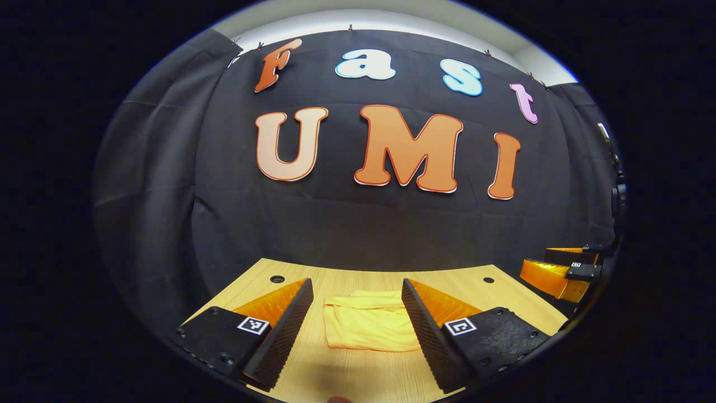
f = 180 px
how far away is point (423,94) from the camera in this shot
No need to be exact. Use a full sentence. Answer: The z-distance from the camera to point (423,94) is 514 mm.
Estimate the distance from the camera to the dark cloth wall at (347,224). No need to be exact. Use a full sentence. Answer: From where the picture was taken, the dark cloth wall at (347,224) is about 653 mm away.
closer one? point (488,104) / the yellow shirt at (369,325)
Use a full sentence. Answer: Between point (488,104) and the yellow shirt at (369,325), the one that comes first in depth is the yellow shirt at (369,325).
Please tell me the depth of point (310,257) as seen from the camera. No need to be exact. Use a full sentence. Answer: The photo places point (310,257) at a depth of 689 mm.
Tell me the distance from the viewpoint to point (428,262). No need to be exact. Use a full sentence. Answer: The depth of point (428,262) is 700 mm.
